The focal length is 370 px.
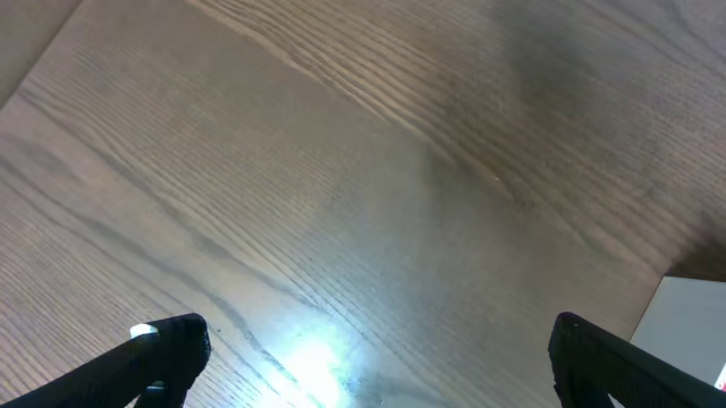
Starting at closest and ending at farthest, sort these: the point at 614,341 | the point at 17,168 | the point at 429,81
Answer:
the point at 614,341, the point at 429,81, the point at 17,168

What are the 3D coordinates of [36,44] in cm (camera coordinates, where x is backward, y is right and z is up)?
(-41.9, -37.6, 18.4)

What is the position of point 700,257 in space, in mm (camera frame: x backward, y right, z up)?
(-316, 291, -46)

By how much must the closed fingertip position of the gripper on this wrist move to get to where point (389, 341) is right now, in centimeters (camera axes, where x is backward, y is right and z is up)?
(-24.1, 2.4, -9.2)

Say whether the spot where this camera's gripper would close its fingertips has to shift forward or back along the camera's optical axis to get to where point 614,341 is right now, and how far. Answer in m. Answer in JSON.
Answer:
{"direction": "back", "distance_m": 0.020}

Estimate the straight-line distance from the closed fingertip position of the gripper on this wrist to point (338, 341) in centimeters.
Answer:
26.3

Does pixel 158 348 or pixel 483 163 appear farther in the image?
pixel 483 163

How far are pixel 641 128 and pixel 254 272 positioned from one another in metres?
0.386

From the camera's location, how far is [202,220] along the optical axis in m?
0.369

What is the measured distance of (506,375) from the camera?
0.322 metres

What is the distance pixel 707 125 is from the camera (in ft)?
1.077

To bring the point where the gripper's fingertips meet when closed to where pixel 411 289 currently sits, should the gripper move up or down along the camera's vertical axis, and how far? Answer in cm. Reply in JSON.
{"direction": "down", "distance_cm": 4.4}

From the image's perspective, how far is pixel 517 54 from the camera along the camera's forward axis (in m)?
0.355

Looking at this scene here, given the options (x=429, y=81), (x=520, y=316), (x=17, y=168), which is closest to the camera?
(x=520, y=316)

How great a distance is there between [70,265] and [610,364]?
472mm

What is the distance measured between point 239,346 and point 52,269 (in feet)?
0.726

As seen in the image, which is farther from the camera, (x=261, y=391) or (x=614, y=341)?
(x=261, y=391)

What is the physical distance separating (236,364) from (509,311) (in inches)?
10.20

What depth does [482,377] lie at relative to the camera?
0.324 metres

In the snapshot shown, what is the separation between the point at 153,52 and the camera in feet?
1.311

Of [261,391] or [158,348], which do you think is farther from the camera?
[261,391]

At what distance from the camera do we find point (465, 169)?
34.7cm

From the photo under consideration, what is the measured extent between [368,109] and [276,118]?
0.094 meters

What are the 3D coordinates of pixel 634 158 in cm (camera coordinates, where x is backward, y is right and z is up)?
(-33.2, 24.5, 4.2)

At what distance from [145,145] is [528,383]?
0.438m

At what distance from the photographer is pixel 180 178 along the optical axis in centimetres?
37.7

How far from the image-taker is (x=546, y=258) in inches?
12.98
